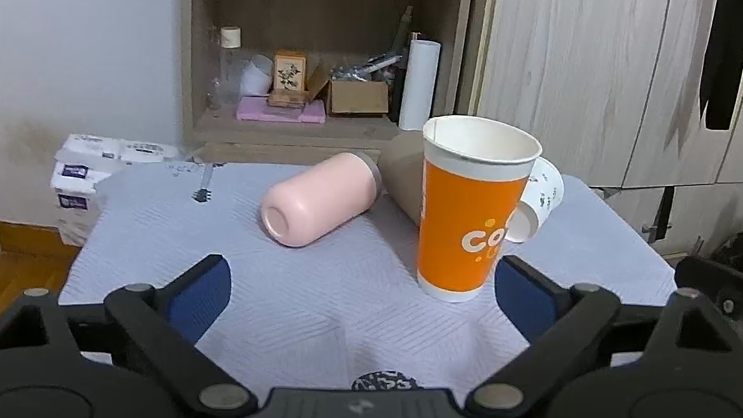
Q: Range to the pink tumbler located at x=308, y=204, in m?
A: 0.392 m
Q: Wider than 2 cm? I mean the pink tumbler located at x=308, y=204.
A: Yes
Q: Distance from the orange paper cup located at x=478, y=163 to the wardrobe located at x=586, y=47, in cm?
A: 59.6 cm
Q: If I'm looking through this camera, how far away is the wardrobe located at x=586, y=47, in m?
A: 0.754 m
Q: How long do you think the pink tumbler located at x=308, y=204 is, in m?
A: 0.121 m
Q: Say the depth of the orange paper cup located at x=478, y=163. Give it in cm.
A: 30.0 cm
